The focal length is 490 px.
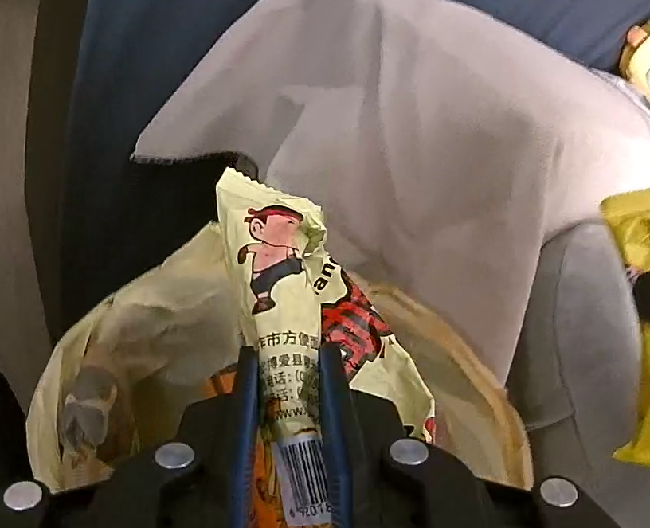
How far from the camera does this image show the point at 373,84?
0.28 metres

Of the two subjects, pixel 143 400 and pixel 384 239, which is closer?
pixel 143 400

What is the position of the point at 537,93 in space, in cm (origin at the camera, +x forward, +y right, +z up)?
(24.4, 12.1, 9.3)

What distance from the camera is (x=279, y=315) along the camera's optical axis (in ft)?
0.38

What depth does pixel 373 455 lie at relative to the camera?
8.2cm

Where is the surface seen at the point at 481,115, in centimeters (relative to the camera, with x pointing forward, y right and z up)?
(24.3, 8.4, 7.8)

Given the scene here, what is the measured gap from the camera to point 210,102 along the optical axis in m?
0.39

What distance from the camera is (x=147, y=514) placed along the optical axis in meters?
0.06

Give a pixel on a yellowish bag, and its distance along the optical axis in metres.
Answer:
[82, 373], 0.183 metres

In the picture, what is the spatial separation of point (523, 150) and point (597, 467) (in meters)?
0.18

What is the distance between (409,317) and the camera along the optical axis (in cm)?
27.9

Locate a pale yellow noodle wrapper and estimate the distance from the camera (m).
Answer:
[289, 262], 0.126 m

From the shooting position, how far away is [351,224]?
1.008 ft

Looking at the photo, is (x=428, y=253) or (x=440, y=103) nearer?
(x=440, y=103)

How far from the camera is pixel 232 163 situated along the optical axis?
0.47 m

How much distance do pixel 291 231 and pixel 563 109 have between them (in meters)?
0.20

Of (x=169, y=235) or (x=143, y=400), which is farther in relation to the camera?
(x=169, y=235)

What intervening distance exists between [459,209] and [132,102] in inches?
11.07

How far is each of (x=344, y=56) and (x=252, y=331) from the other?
0.850 feet
